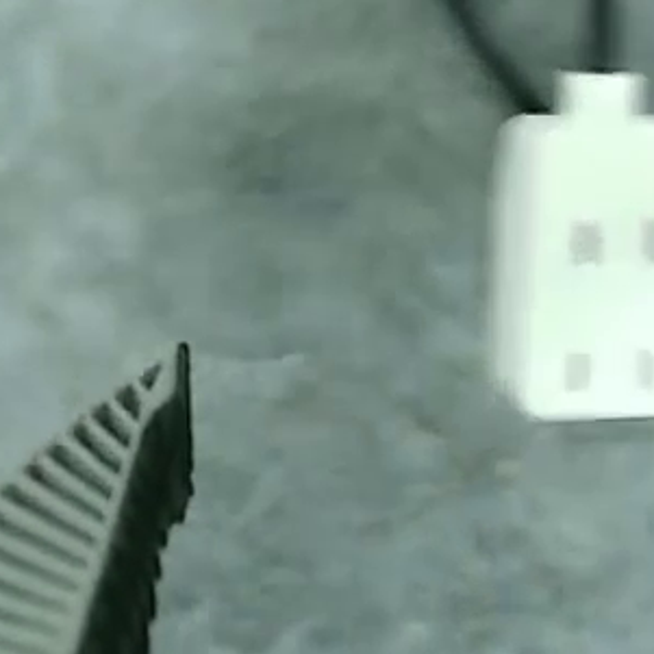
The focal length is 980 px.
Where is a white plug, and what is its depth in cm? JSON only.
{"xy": [602, 235], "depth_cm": 16.0}
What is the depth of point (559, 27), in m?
0.176
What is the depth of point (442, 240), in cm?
17.6
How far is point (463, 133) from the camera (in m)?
0.175
